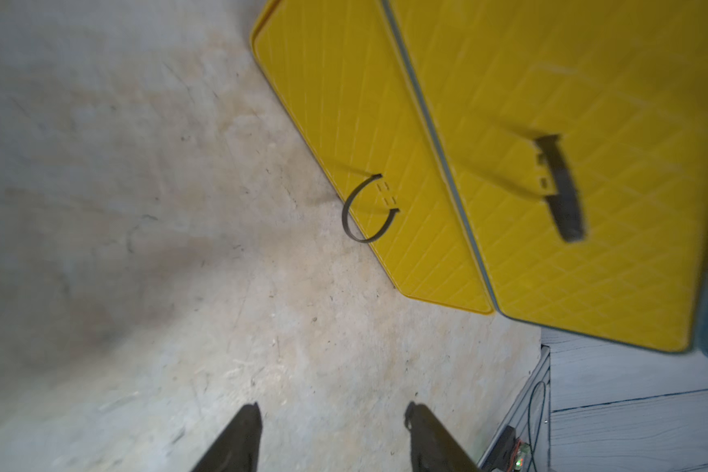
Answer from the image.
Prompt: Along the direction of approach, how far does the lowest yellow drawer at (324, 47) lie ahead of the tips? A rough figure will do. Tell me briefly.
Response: About 74 millimetres along the axis.

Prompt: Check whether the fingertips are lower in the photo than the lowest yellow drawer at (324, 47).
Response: Yes.

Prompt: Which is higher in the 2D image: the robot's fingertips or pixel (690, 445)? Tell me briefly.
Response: The robot's fingertips are higher in the 2D image.

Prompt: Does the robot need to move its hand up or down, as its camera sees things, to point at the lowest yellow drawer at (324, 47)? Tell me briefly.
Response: Move the hand up.

